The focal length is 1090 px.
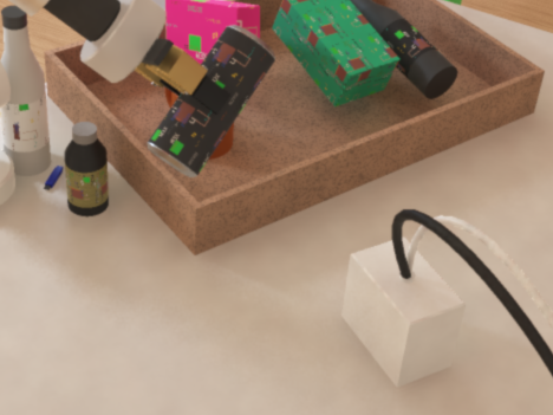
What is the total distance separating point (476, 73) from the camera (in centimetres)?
169.1

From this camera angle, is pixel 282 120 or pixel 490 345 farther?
pixel 282 120

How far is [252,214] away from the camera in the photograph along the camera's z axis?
136.5 cm

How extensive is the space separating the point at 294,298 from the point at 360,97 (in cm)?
39.1

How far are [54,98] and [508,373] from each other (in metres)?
0.749

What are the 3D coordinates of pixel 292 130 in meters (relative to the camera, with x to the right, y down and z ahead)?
(0.023, -0.109, 1.551)

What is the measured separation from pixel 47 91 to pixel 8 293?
40.4 cm

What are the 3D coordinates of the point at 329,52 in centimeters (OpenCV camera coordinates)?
(7.3, -21.6, 151.4)

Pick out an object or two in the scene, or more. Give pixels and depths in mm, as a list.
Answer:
- box (334, 44): 1524 mm
- can (196, 121): 942 mm
- bottle (407, 45): 1575 mm

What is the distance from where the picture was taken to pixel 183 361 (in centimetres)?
121.3

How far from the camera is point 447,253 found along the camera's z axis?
1.377 m

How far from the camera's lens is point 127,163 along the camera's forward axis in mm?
1423

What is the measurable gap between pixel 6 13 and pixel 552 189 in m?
0.755

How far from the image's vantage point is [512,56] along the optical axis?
161.4 centimetres

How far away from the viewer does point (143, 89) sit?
1.606 metres

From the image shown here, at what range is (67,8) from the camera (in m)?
0.889
